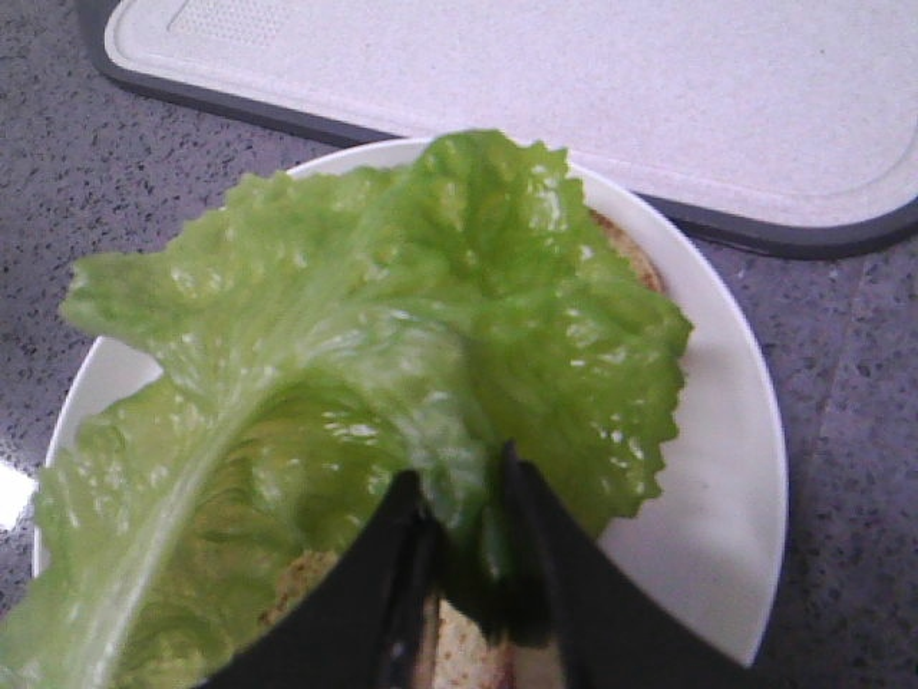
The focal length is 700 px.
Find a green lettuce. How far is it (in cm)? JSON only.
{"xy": [352, 329], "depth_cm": 11.8}
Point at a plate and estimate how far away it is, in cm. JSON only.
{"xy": [703, 546], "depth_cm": 15.6}
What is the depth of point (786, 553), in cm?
16.4
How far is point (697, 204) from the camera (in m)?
0.200
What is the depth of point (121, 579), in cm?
11.9
